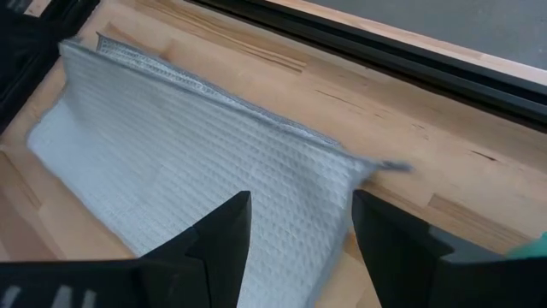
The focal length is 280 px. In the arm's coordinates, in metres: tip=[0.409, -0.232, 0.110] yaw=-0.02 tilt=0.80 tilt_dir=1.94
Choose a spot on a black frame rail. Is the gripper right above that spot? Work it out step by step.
Black frame rail: pixel (506, 95)
Spot straight below the gripper: (346, 230)
Gap right in the image ≈ 0.114 m
Gap up in the image ≈ 0.082 m
Image right, in the arm's axes = (cos(yaw), sin(yaw)) = (cos(-0.02), sin(-0.02)) = (1.000, -0.020)
Image up, in the arm's axes = (-sin(yaw), cos(yaw)) = (0.020, 1.000)
Move = gap right · image right + gap up · image up = 0.114 · (1.000, -0.020) + 0.082 · (0.020, 1.000) = (0.116, 0.080) m
New position = tip + move = (0.409, -0.232) + (0.116, 0.080) = (0.525, -0.152) m
Length of the move = √(0.116² + 0.080²) = 0.141 m
Lined up (within 0.02 m)? 0.141 ≥ 0.02, so no
